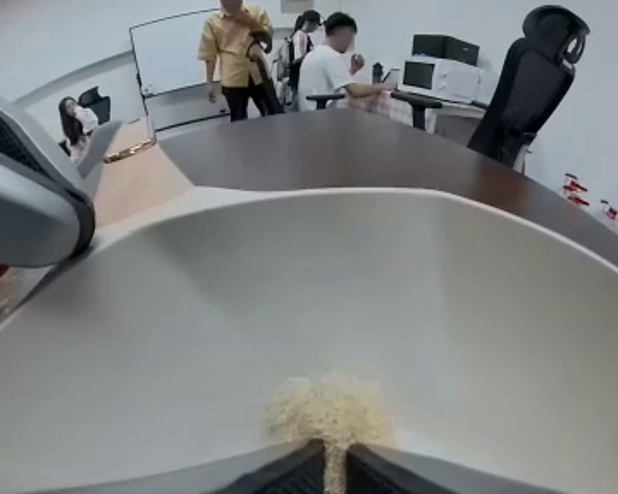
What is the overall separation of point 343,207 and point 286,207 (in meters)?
0.022

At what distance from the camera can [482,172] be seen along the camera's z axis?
40.2cm

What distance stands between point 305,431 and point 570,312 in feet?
0.415

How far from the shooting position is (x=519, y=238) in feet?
0.284

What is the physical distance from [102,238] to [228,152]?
481mm

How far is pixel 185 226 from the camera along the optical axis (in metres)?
0.101

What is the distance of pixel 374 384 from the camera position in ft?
0.368

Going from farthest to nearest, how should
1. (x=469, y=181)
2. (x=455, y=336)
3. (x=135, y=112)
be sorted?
1. (x=135, y=112)
2. (x=469, y=181)
3. (x=455, y=336)

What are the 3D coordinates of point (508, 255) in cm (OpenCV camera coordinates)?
(7.9, 0.0, 8.9)

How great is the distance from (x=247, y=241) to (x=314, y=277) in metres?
0.032

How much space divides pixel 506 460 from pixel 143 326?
7.26 inches

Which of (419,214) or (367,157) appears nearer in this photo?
(419,214)

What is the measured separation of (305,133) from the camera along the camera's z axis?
1.968 ft

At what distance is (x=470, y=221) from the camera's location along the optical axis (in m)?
0.096

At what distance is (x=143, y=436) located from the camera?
0.089 metres

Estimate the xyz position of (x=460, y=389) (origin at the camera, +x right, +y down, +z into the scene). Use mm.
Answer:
(74, 66, 101)

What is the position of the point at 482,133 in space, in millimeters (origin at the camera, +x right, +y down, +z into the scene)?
(636, -463, 876)

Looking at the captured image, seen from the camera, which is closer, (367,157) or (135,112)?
(367,157)

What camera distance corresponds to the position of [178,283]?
10.6cm

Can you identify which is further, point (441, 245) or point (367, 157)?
point (367, 157)

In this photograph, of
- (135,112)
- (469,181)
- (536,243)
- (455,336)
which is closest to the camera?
(536,243)

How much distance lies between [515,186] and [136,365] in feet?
1.678

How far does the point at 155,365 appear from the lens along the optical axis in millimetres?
100
